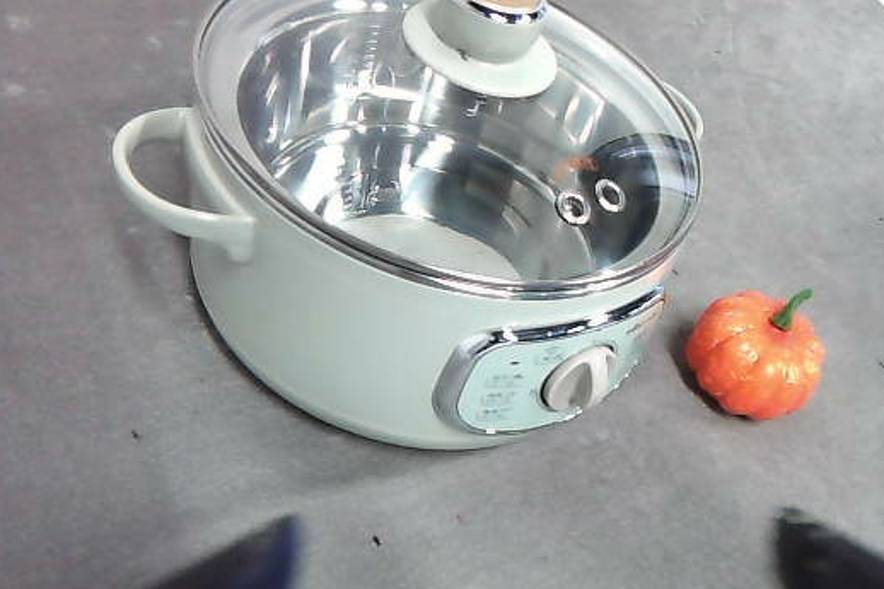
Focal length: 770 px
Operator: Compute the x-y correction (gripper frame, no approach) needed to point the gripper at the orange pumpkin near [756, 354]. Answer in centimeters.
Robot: Shift 13.0 cm right and 7.7 cm down.
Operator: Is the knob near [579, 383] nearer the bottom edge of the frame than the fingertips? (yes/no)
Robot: No.
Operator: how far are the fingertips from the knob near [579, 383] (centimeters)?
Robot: Looks like 22.0 cm.
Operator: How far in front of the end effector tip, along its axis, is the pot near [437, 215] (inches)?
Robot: Looks like 15.3 in.
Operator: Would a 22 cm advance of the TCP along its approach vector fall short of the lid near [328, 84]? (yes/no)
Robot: Yes.
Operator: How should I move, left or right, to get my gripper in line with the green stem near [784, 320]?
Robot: Right, no doubt.
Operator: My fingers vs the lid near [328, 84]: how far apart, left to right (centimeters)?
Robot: Estimate: 11.1 cm left.
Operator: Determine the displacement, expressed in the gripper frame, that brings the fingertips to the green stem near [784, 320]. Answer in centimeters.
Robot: Go 15.0 cm right, 6.1 cm down and 34.5 cm forward.
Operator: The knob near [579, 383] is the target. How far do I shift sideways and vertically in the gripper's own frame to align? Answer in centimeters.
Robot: To line the gripper up with the knob near [579, 383] in its own frame, it should move 1.8 cm right and 5.2 cm down.
